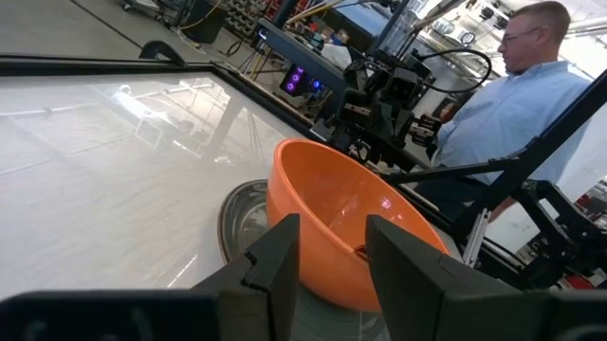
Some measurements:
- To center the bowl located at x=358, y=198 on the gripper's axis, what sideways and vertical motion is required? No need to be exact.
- 2 inches right, 4 inches down.
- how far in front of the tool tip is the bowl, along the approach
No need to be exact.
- 10 inches.
